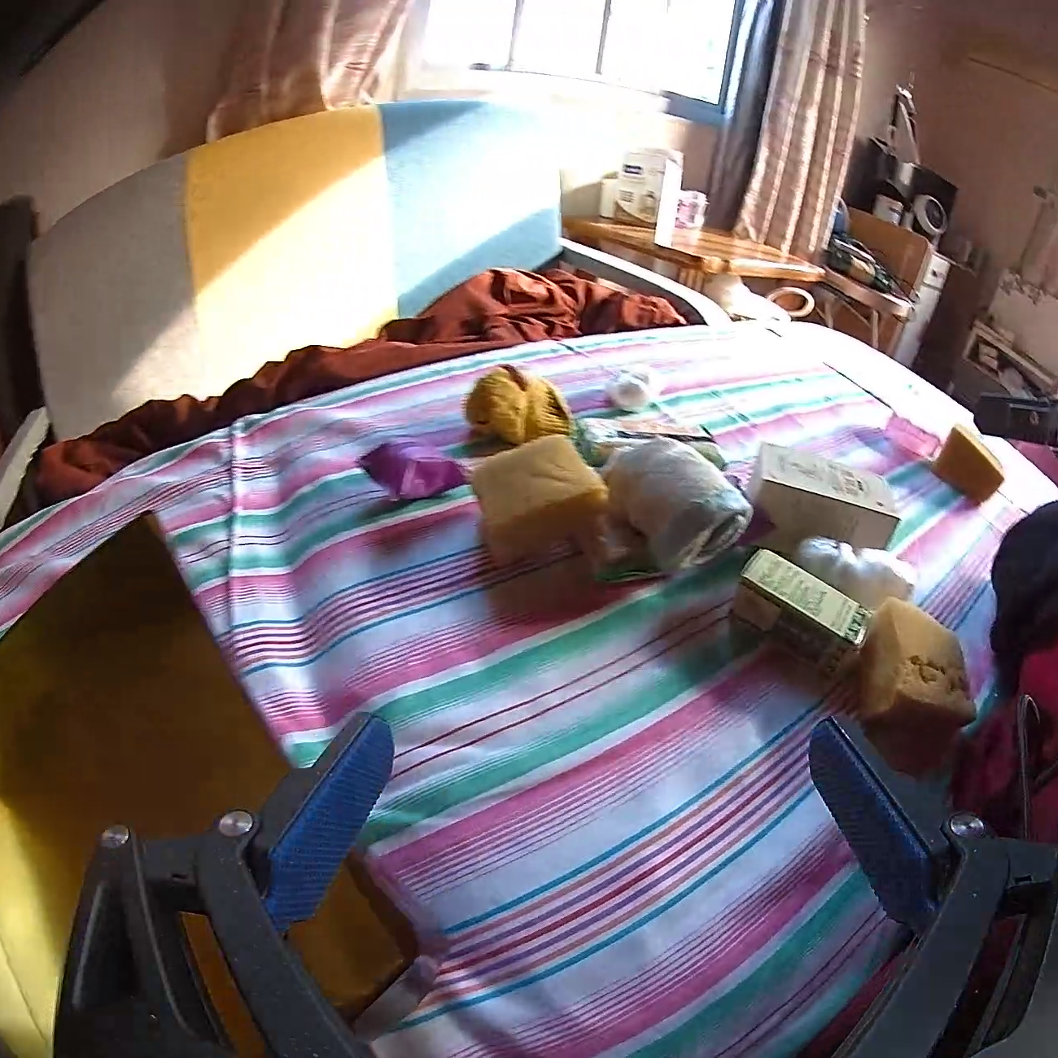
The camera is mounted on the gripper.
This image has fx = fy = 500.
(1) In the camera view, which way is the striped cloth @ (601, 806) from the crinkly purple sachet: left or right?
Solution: Right
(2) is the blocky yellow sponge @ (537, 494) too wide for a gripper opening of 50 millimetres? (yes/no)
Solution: Yes
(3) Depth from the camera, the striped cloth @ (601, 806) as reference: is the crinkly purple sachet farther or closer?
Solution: Farther
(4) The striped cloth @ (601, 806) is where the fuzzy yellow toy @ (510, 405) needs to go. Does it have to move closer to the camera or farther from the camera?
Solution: Closer
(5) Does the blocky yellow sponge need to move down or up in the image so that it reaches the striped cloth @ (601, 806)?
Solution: Down
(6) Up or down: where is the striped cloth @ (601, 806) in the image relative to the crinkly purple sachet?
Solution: Down
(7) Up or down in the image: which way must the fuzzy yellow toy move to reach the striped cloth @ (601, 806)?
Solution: Down
